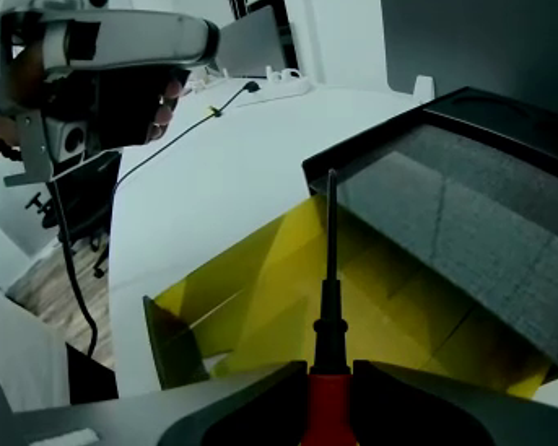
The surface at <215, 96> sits thirty-seven inches from the camera.
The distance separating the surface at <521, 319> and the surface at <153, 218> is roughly sixteen inches.
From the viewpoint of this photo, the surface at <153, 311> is six inches away.
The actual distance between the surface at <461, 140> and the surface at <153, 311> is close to eleven inches.
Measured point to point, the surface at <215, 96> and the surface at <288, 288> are thirty-eight inches apart.
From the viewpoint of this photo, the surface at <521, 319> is three inches away.
